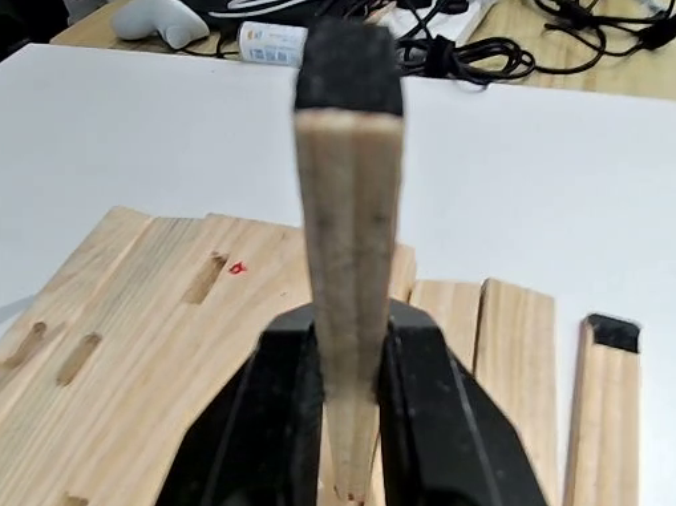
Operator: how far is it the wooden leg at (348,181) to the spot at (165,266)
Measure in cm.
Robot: Just about 22.4 cm.
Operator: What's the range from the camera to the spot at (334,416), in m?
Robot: 0.089 m or so.
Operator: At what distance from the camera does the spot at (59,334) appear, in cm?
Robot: It's about 22.6 cm away.
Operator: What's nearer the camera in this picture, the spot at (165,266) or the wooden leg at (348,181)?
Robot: The wooden leg at (348,181).
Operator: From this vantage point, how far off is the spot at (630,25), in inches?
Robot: Approximately 17.1 in.
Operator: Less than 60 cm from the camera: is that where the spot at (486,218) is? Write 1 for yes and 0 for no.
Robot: 1
